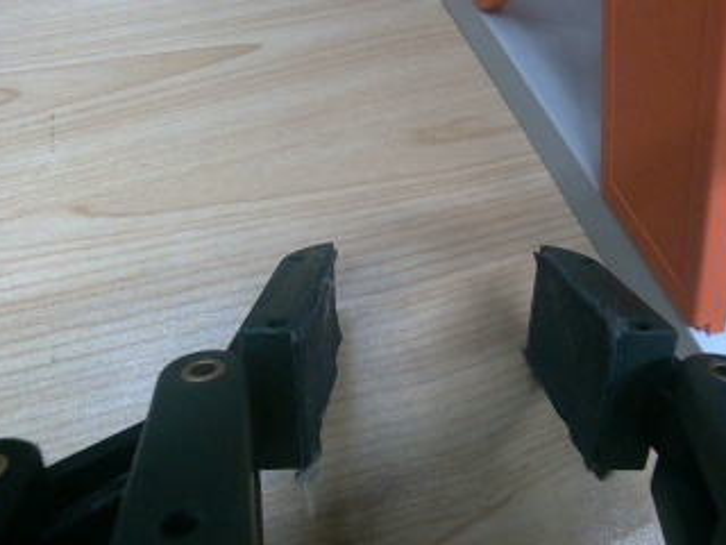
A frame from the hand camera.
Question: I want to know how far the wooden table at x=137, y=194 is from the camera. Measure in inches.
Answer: roughly 5.1 inches

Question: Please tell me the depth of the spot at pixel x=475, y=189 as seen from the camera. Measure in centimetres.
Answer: roughly 12.7 centimetres

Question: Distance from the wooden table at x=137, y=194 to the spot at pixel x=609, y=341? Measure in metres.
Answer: roughly 0.116 metres

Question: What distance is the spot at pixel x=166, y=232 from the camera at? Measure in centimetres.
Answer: roughly 12.4 centimetres

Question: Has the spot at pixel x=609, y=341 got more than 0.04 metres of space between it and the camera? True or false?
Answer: true

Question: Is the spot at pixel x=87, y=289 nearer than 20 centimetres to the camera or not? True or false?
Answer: true

